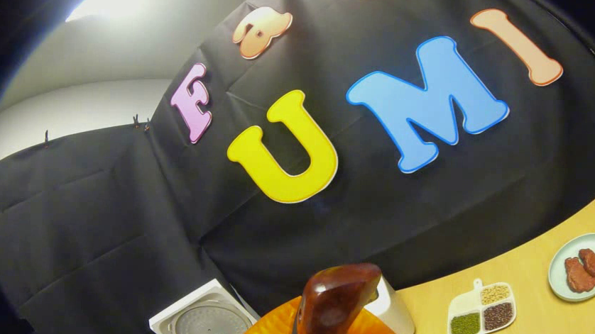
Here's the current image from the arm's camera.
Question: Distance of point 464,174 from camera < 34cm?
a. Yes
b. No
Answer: b. No

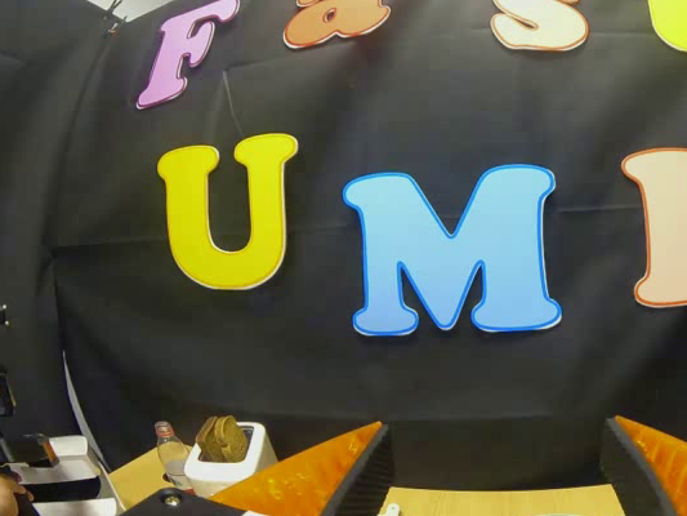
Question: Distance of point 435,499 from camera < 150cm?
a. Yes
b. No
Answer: a. Yes

